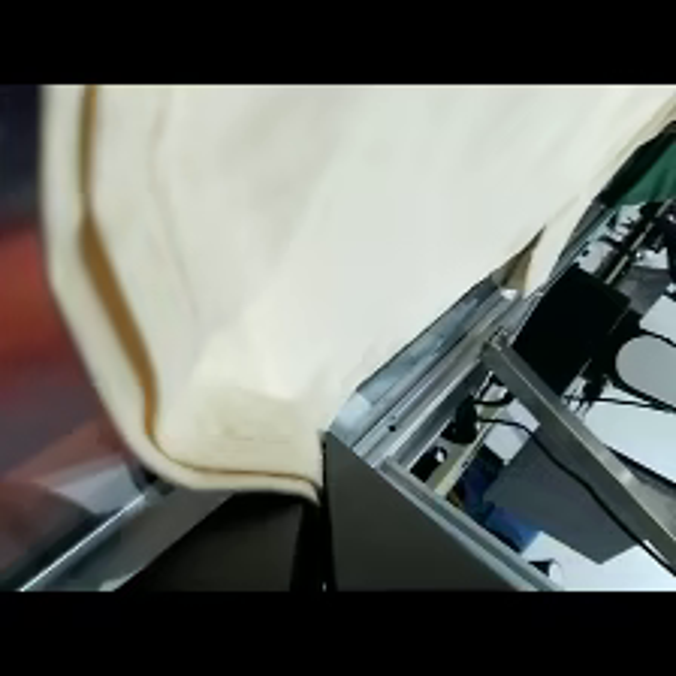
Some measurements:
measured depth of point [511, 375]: 58 centimetres
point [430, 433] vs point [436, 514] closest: point [436, 514]
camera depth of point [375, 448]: 49 centimetres
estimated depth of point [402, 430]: 52 centimetres
